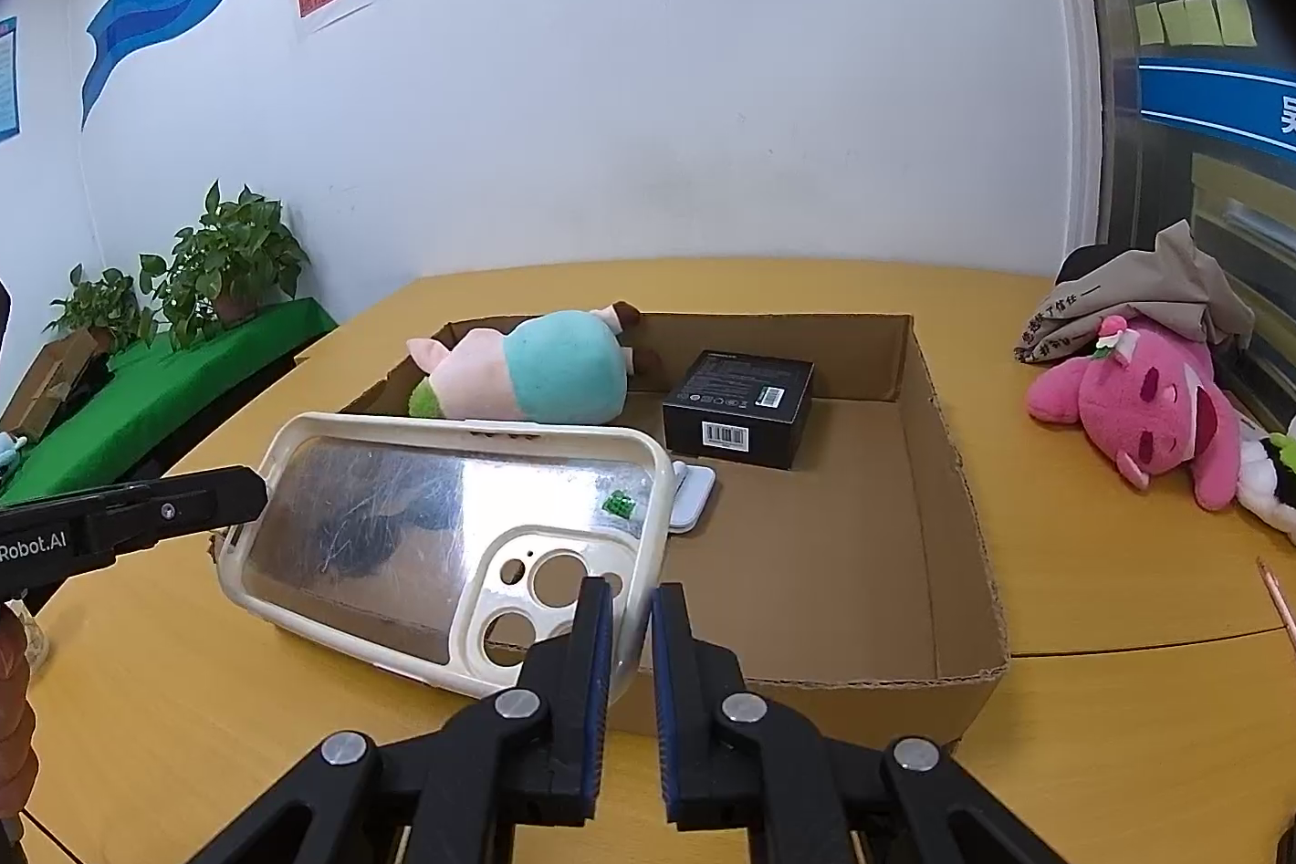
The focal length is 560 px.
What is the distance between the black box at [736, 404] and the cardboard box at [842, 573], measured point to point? around 15.0 cm
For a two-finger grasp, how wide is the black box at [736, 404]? around 10.7 cm
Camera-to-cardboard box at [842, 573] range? around 32.1 cm
